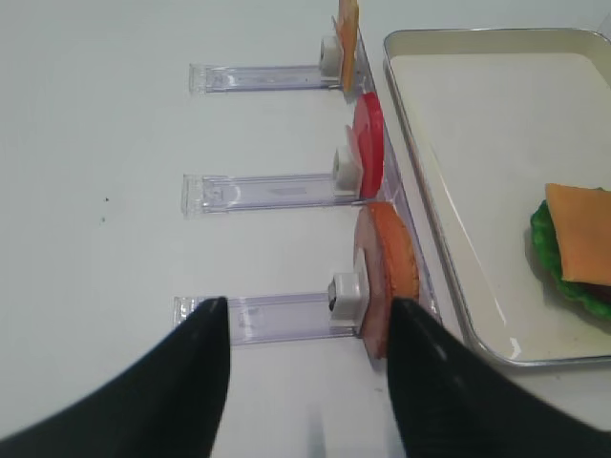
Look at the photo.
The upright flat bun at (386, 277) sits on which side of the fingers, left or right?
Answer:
right
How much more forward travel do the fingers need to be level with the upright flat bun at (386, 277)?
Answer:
approximately 0.127 meters
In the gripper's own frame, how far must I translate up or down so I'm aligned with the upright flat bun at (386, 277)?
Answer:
down by 0.062 meters
